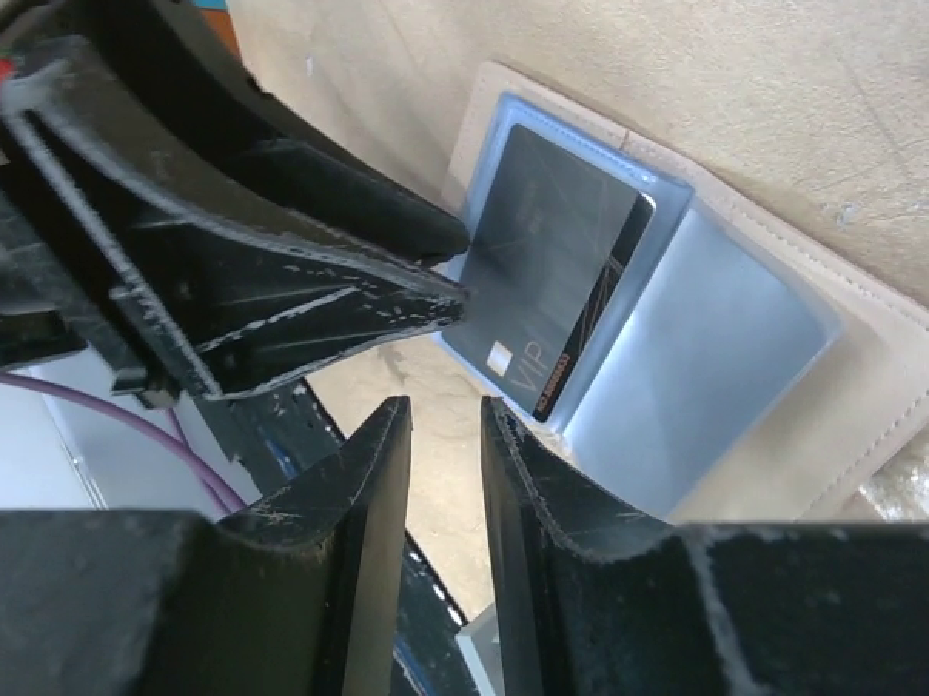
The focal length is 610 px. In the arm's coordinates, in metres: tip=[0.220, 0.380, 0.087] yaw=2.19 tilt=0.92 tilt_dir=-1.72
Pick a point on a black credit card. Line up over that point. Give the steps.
Black credit card: pixel (561, 227)
Where the gripper would land: (575, 352)
Offset right in the picture ≈ -0.007 m
Offset up in the picture ≈ 0.039 m
Picture right, in the arm's axes = (cos(yaw), sin(yaw)) = (cos(2.19), sin(2.19)) = (-0.580, 0.814)
Picture up, in the arm's axes = (-sin(yaw), cos(yaw)) = (-0.814, -0.580)
Move = offset right * picture right + offset up * picture up = -0.007 * (-0.580, 0.814) + 0.039 * (-0.814, -0.580) = (-0.028, -0.028) m
Goal = tip + move = (0.220, 0.380) + (-0.028, -0.028) = (0.192, 0.352) m
Length of the move = sqrt((-0.028)^2 + (-0.028)^2) = 0.040 m
Lined up before the move (within 0.02 m)? 0.040 >= 0.02, so no
